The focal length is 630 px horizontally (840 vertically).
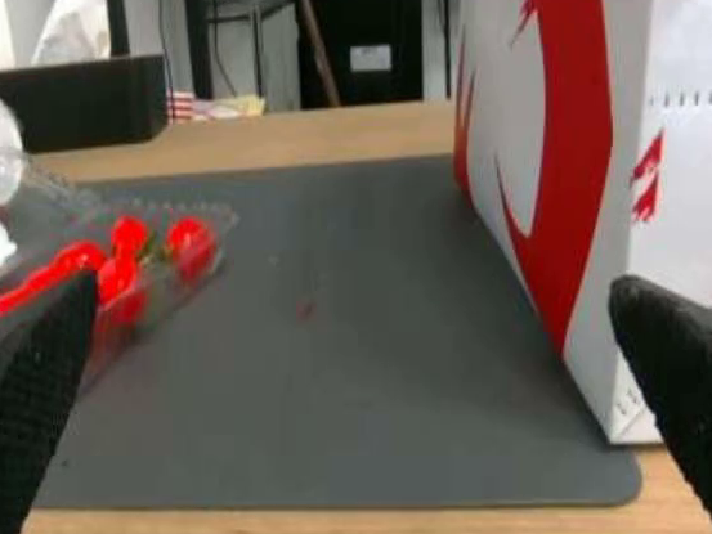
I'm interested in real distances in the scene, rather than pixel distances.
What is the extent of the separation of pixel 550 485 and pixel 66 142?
2.307 feet

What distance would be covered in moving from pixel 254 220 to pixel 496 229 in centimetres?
19.4

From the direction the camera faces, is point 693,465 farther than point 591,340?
No

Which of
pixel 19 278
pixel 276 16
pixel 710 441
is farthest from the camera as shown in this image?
pixel 276 16

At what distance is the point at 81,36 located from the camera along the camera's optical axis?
2.425 feet

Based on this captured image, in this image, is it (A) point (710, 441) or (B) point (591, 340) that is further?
(B) point (591, 340)

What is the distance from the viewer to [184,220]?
1.282 feet

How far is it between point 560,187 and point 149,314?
0.208 metres

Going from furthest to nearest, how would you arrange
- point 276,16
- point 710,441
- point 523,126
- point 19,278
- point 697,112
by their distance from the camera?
point 276,16 > point 19,278 > point 523,126 > point 697,112 > point 710,441

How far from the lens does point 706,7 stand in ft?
0.607

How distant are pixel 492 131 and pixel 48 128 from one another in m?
0.616

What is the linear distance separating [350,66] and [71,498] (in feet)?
8.754

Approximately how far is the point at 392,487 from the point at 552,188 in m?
0.112

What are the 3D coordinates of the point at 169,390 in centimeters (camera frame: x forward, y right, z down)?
(28.5, -8.7, 4.3)

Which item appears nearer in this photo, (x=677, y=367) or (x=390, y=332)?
(x=677, y=367)

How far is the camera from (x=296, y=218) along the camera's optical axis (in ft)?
1.537

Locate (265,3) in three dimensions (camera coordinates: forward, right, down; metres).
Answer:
(2.020, -0.298, -0.645)

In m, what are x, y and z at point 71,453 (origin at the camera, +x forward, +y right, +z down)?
(0.248, -0.117, 0.058)

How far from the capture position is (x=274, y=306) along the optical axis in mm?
352

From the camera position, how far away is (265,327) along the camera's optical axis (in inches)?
13.07

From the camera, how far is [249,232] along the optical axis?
1.488 feet

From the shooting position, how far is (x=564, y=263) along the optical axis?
25.7cm

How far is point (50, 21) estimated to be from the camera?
0.756 m
